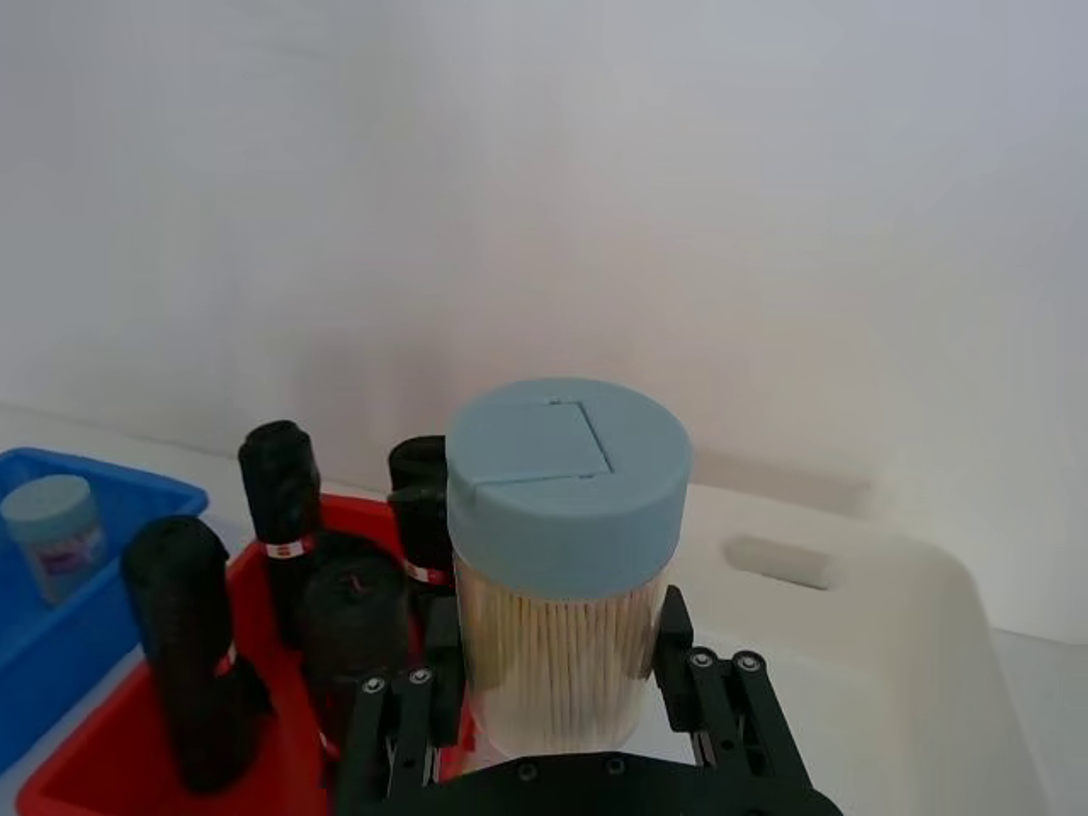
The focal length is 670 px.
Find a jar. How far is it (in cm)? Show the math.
Location: (568, 468)
Edges: (456, 567), (663, 567)
Span in the image = 663 - 456 = 207 px
Real span ≈ 3.9 cm
Depth = focal length × real span / span in the image = 670 × 3.9 / 207 = 12.6 cm
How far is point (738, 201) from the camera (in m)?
0.406
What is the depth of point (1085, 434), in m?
0.413
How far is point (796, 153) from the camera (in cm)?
38.4
